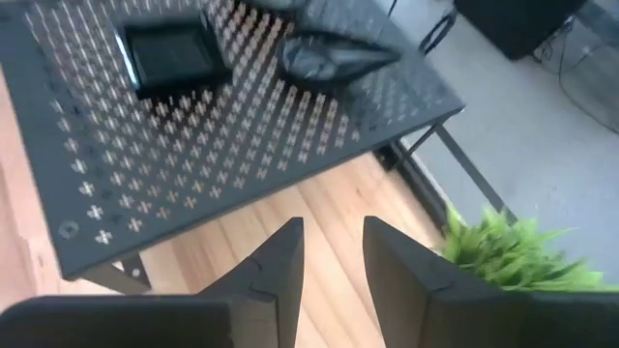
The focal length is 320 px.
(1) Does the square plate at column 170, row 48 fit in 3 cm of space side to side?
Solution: nope
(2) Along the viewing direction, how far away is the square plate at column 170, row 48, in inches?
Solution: ~8.6 in
